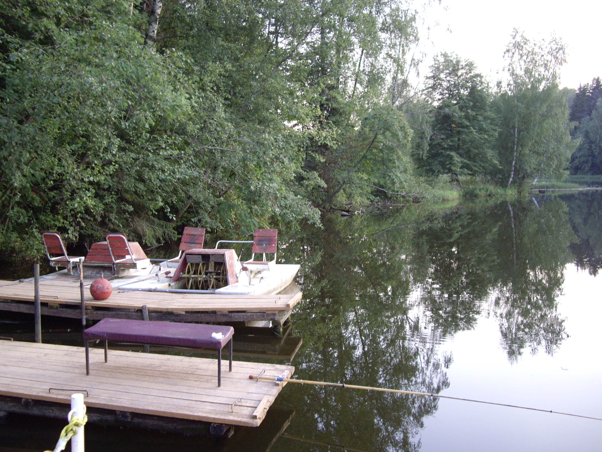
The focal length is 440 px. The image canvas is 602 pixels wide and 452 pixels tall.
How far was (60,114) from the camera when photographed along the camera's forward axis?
29.5ft

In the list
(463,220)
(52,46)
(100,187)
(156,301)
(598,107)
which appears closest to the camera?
(156,301)

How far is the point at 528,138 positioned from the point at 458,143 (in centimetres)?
676

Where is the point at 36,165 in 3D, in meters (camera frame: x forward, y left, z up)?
(9.55, 5.70, 1.30)

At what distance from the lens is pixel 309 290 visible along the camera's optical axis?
11.2 meters

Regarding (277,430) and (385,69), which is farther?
(385,69)

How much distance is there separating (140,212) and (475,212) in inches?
902

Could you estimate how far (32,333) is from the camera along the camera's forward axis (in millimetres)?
7926

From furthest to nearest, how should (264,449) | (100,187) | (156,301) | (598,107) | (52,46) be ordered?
1. (598,107)
2. (100,187)
3. (52,46)
4. (156,301)
5. (264,449)

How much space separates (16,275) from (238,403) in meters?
10.3

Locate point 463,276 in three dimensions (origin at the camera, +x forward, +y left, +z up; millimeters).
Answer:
(12531, -4594, -1425)

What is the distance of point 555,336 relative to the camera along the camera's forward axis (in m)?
8.13

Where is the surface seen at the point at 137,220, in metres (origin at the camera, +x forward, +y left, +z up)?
(15.30, 5.63, 0.19)

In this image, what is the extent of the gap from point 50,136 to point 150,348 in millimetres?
5046

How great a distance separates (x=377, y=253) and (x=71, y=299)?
10.8 m

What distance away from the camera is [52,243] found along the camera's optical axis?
9727 mm

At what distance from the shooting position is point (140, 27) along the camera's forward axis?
15.0m

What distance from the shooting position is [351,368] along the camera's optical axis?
6645 mm

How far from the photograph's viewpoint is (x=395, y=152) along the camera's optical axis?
27.5 meters

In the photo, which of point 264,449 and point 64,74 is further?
point 64,74

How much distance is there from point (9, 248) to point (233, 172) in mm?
7797

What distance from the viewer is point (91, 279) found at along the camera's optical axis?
31.6 ft

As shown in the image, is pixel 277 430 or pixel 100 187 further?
pixel 100 187
